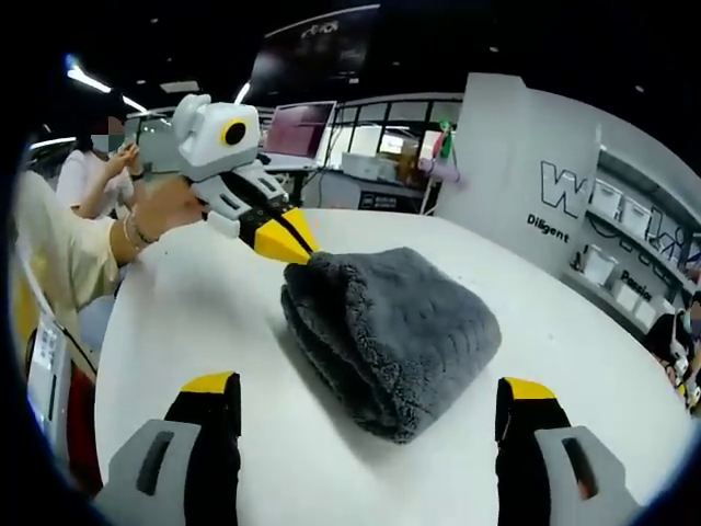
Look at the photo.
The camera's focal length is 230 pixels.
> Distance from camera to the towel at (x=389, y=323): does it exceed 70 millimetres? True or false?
True.
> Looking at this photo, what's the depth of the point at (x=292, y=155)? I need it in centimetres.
72.2
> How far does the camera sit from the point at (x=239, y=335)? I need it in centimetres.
20.0
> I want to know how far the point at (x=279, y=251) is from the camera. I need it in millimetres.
168
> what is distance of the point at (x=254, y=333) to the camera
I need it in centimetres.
20.9
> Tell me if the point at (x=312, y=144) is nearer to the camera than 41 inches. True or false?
True.
